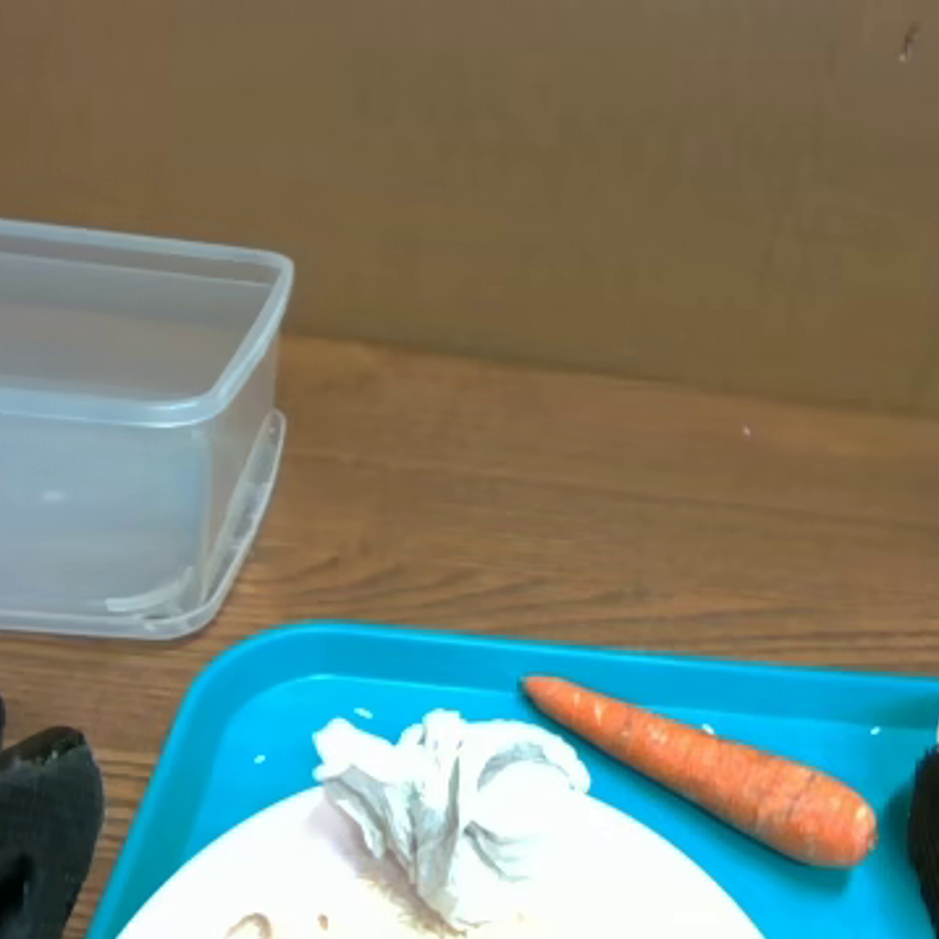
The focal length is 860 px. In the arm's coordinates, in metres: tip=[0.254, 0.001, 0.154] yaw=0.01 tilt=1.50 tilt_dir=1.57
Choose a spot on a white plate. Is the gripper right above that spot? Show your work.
White plate: at (287, 869)
Spot straight below the gripper: below the picture
Offset right in the picture ≈ -0.041 m
Offset up in the picture ≈ 0.089 m
Picture right, in the arm's axes = (cos(yaw), sin(yaw)) = (cos(0.01), sin(0.01)) = (1.000, 0.010)
Picture up, in the arm's axes = (-sin(yaw), cos(yaw)) = (-0.010, 1.000)
Move = offset right × picture right + offset up × picture up = -0.041 × (1.000, 0.010) + 0.089 × (-0.010, 1.000) = (-0.042, 0.089) m
Goal = tip + move = (0.254, 0.001) + (-0.042, 0.089) = (0.212, 0.090) m
Length of the move = √((-0.042)² + 0.089²) = 0.098 m
Lined up (within 0.02 m)? 0.098 ≥ 0.02, so no
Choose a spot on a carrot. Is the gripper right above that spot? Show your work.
Carrot: at (764, 796)
Spot straight below the gripper: below the picture
Offset right in the picture ≈ 0.106 m
Offset up in the picture ≈ 0.122 m
Picture right, in the arm's axes = (cos(yaw), sin(yaw)) = (cos(0.01), sin(0.01)) = (1.000, 0.010)
Picture up, in the arm's axes = (-sin(yaw), cos(yaw)) = (-0.010, 1.000)
Move = offset right × picture right + offset up × picture up = 0.106 × (1.000, 0.010) + 0.122 × (-0.010, 1.000) = (0.105, 0.123) m
Goal = tip + move = (0.254, 0.001) + (0.105, 0.123) = (0.359, 0.124) m
Length of the move = √(0.105² + 0.123²) = 0.162 m
Lined up (within 0.02 m)? 0.162 ≥ 0.02, so no
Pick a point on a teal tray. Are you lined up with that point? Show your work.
Teal tray: at (310, 672)
Spot straight below the gripper: below the picture
Offset right in the picture ≈ -0.051 m
Offset up in the picture ≈ 0.176 m
Picture right, in the arm's axes = (cos(yaw), sin(yaw)) = (cos(0.01), sin(0.01)) = (1.000, 0.010)
Picture up, in the arm's axes = (-sin(yaw), cos(yaw)) = (-0.010, 1.000)
Move = offset right × picture right + offset up × picture up = -0.051 × (1.000, 0.010) + 0.176 × (-0.010, 1.000) = (-0.053, 0.175) m
Goal = tip + move = (0.254, 0.001) + (-0.053, 0.175) = (0.201, 0.176) m
Length of the move = √((-0.053)² + 0.175²) = 0.183 m
Lined up (within 0.02 m)? 0.183 ≥ 0.02, so no
